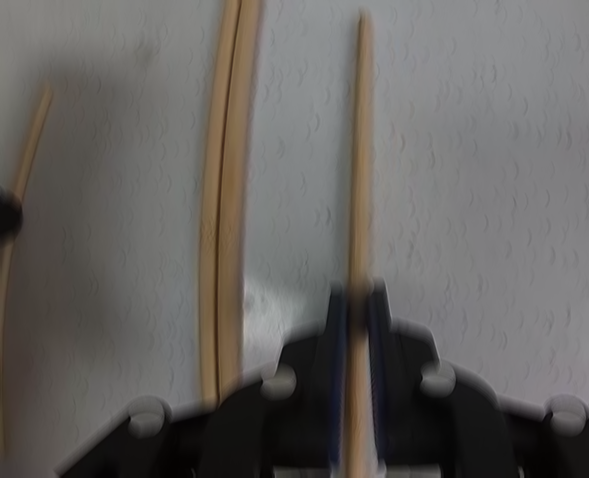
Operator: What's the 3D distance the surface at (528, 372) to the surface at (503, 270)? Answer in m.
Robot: 0.036
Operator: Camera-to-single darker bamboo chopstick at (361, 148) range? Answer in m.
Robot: 0.133
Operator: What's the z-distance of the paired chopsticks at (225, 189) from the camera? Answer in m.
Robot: 0.141
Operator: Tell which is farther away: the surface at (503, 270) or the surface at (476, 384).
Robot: surface at (503, 270)
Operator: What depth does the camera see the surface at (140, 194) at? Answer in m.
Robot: 0.154
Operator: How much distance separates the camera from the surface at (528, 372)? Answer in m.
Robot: 0.118
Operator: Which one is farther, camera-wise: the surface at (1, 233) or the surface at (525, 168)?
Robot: surface at (1, 233)
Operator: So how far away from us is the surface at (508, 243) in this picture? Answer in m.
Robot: 0.122
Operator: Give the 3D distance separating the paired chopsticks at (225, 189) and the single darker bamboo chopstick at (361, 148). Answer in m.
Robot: 0.047
